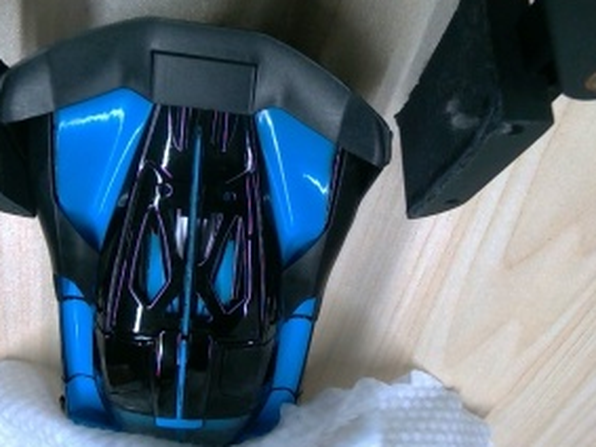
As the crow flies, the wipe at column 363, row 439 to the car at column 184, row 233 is 84 millimetres.
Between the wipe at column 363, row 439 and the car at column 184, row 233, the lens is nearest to the car.
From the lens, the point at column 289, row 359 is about 105 millimetres away.
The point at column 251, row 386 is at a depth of 100 millimetres.
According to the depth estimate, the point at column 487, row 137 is 65 millimetres from the camera.
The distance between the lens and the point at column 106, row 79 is 64 millimetres.
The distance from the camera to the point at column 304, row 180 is 82 millimetres.
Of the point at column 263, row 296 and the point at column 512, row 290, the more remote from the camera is the point at column 512, row 290.
